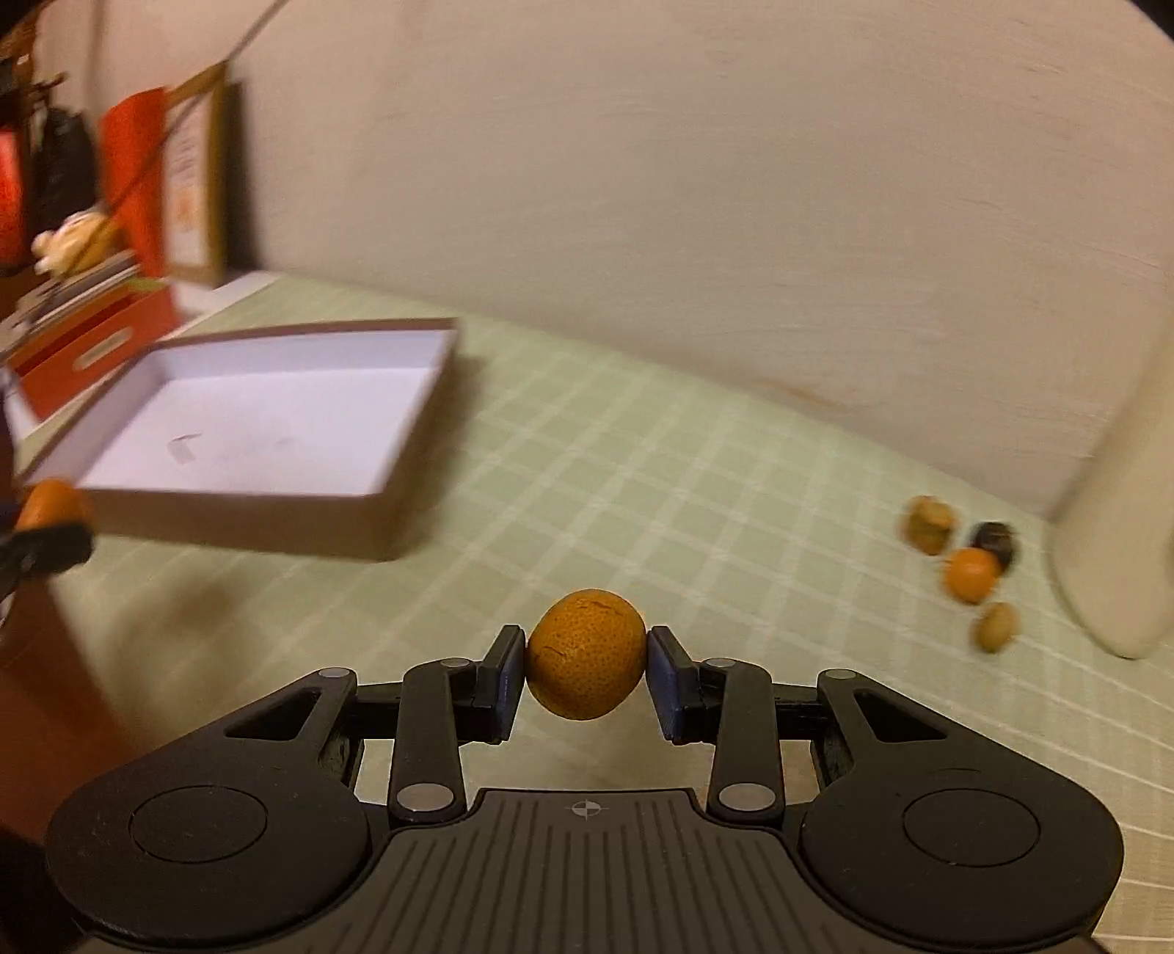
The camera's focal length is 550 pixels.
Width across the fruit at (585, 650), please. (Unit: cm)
About 2.8 cm.

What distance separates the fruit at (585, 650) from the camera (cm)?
About 12.4 cm.

